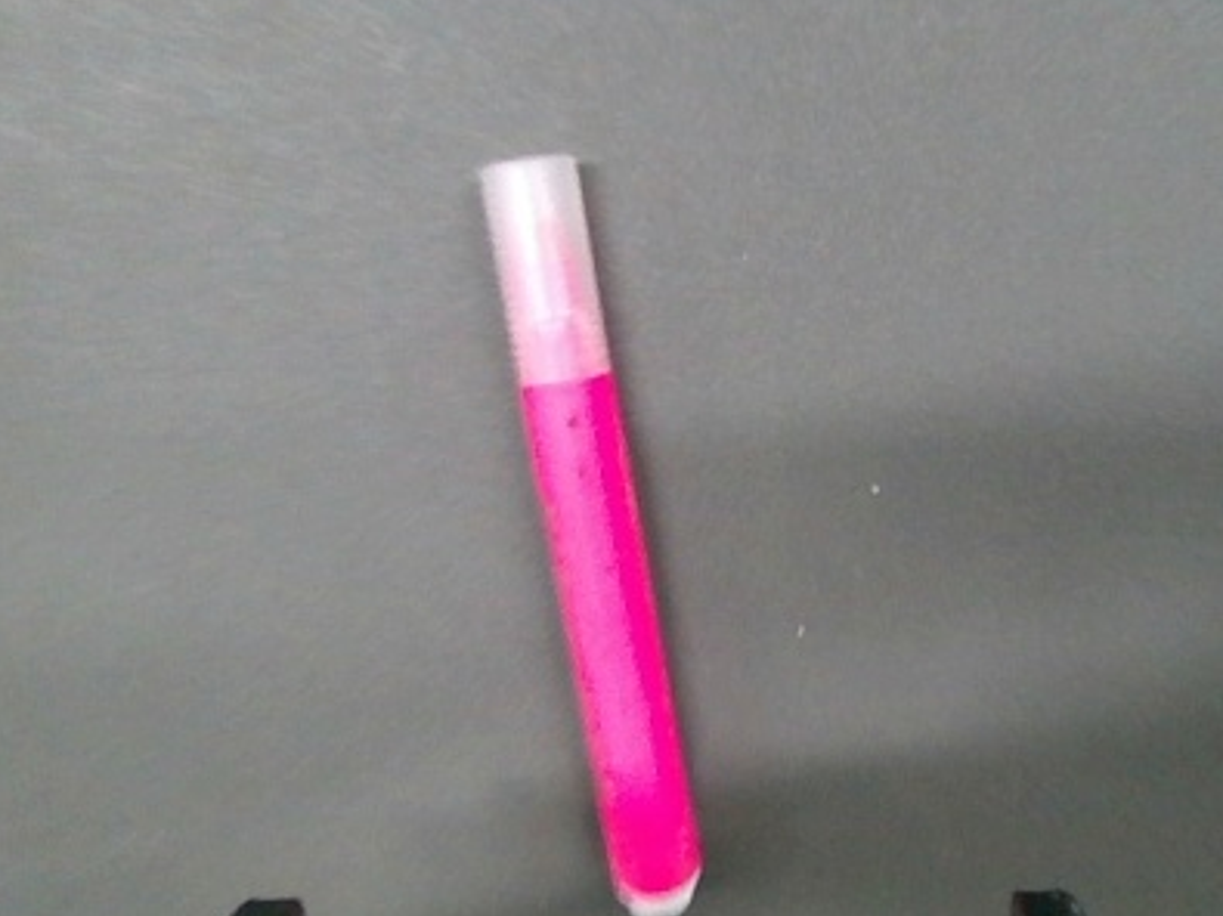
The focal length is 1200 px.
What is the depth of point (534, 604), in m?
0.216
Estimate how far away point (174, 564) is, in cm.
21.3
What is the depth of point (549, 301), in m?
0.200
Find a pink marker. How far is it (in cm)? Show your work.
Location: (534, 205)
Opposite edges: (550, 548), (641, 531)
Apparent size = √((641 - 550)² + (548 - 531)²) = 93 px
Real size ≈ 1.6 cm
Distance = focal length × real size / apparent size = 1200 × 1.6 / 93 = 20.6 cm
